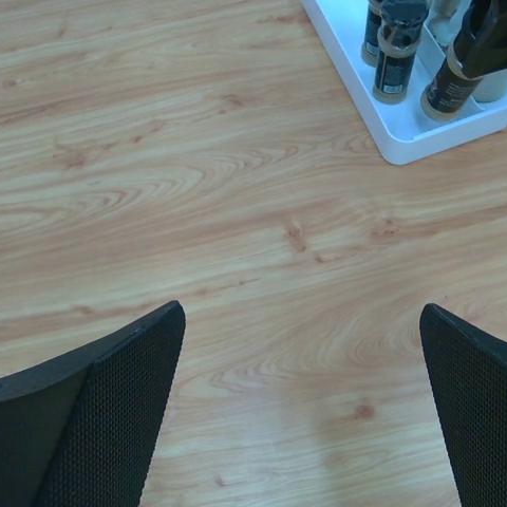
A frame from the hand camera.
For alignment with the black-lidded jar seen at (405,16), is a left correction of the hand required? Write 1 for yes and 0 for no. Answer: 0
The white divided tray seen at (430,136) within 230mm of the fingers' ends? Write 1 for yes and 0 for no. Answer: 0
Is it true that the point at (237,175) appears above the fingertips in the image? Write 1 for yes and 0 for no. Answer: 1.
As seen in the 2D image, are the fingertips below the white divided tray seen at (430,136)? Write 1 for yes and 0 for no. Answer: 1.
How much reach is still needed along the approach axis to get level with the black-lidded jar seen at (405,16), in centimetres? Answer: 30.1cm.
